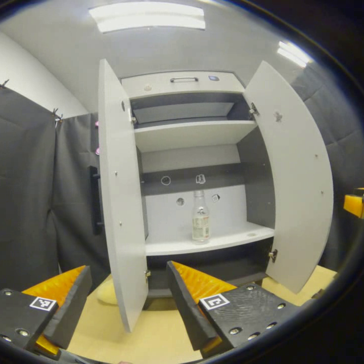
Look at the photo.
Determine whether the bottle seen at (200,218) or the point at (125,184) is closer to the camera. The point at (125,184) is nearer the lens.
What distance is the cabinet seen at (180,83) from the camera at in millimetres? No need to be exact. Estimated at 593 millimeters.
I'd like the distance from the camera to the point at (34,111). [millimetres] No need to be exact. Close to 769 millimeters.
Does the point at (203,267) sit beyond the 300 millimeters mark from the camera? Yes.
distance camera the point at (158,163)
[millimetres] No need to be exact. The depth is 829 millimeters.
